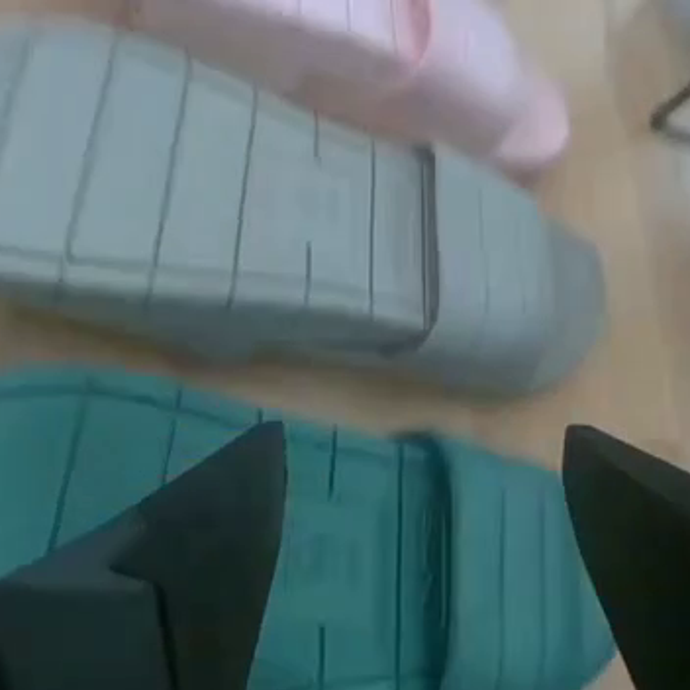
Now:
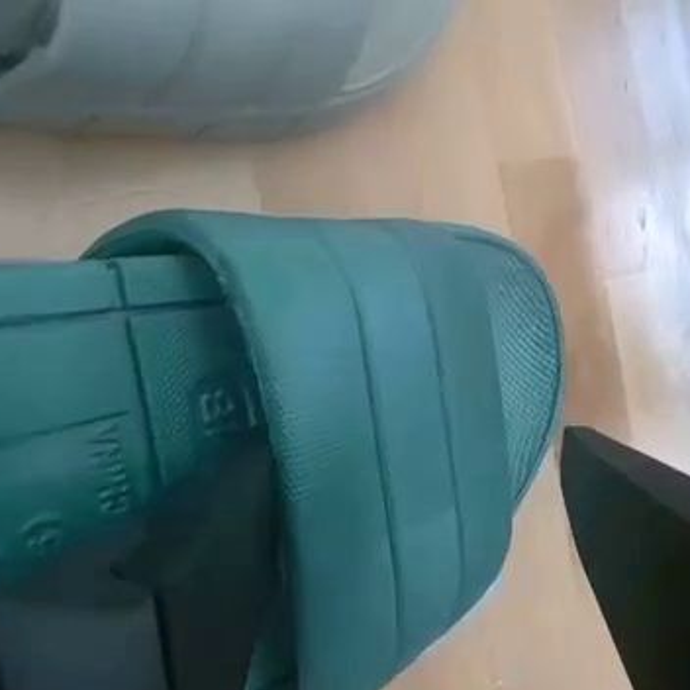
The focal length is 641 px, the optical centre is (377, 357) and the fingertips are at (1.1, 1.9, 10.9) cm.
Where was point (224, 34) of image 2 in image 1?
[485, 347]
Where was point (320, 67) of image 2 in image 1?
[521, 371]
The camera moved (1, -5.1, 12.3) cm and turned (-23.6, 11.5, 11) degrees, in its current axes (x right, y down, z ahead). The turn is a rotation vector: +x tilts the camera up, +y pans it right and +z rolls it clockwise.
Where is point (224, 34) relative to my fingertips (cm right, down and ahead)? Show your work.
Match in image 1: (485, 347)
Lens distortion: small
With the camera's turn undone = (485, 347) rotated by (23.6, -11.5, -11) degrees = (327, 58)
Shift in x = 327 - 224 = 103 px
Pixels from centre = 327 - 377 = -50 px
Depth = (focal length · move right - pixels from centre · move ahead) / shift = (641 · 1 - (-50) · 12.3) / 103 = (641 - (-615)) / 103 = 1256 / 103 = 12.2 cm
Right of the camera = (x - centre x) · depth / focal length = (224 - 377) · 12.2 / 641 = -2.9 cm
Down from the camera = (y - centre y) · depth / focal length = (34 - 357) · 12.2 / 641 = -6.1 cm
From the fingertips = (right, down, depth) - fingertips = (-2.9, -6.1, 12.2) - (1.1, 1.9, 10.9) = (-4.0, -8.0, 1.3) cm
Is that point where the fingertips would close? no
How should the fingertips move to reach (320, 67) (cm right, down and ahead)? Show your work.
Match in image 1: (521, 371)
Lens distortion: small
With the camera's turn undone = (521, 371) rotated by (23.6, -11.5, -11) degrees = (369, 80)
Shift in x = 369 - 320 = 49 px
Pixels from centre = 369 - 377 = -8 px
Depth = (focal length · move right - pixels from centre · move ahead) / shift = (641 · 1 - (-8) · 12.3) / 49 = (641 - (-98.4)) / 49 = 739.4 / 49 = 15.1 cm
Right of the camera = (x - centre x) · depth / focal length = (320 - 377) · 15.1 / 641 = -1.3 cm
Down from the camera = (y - centre y) · depth / focal length = (67 - 357) · 15.1 / 641 = -6.8 cm
From the fingertips = (right, down, depth) - fingertips = (-1.3, -6.8, 15.1) - (1.1, 1.9, 10.9) = (-2.4, -8.7, 4.2) cm
Is that point where the fingertips would close? no
